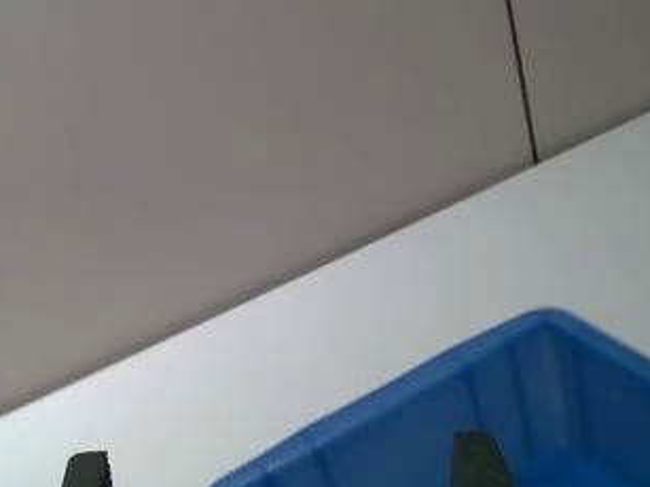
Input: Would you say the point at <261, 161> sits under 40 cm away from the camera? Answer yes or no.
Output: no
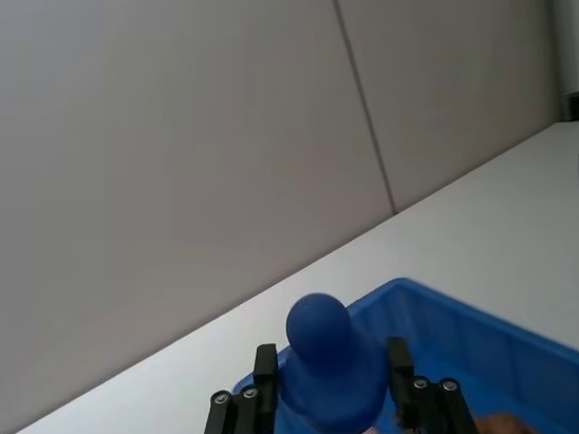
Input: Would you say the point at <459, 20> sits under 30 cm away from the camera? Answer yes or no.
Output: no
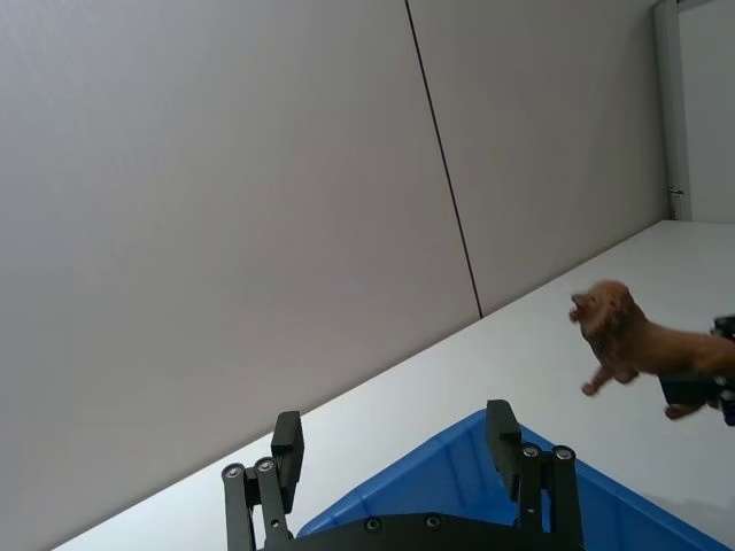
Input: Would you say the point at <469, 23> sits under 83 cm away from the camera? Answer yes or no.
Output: yes
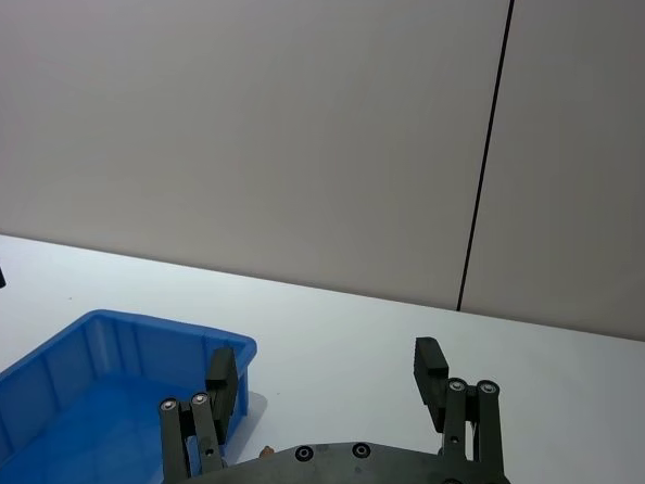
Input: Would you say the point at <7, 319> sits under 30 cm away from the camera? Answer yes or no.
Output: no
